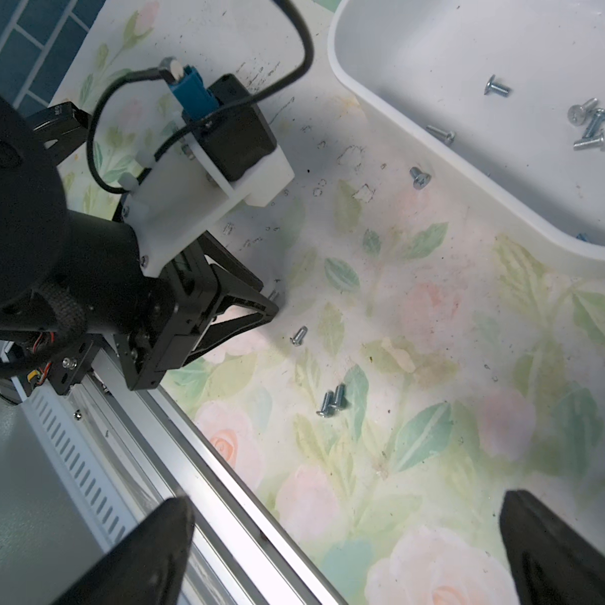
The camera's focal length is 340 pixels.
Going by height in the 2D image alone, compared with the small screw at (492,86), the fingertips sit lower.
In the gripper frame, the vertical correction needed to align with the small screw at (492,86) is 11.4 centimeters up.
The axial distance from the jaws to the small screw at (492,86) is 22.7 centimeters.
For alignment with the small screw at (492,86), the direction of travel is right.
